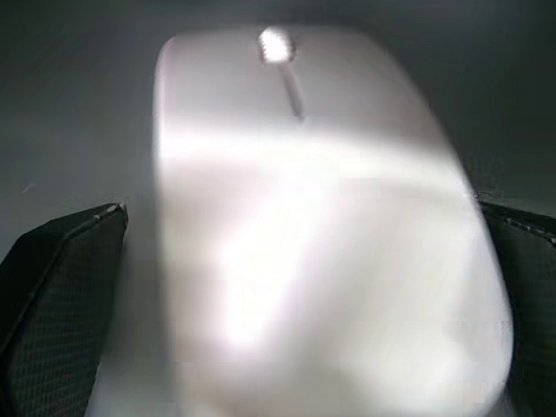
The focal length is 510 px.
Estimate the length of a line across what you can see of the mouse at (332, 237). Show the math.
True size ≈ 5.4 cm
Edge pixels: (160, 258), (482, 219)
Size in the image = √((482 - 160)² + (258 - 219)²) = 324 px
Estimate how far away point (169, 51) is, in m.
0.11
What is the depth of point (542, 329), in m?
0.08
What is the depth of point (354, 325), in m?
0.08
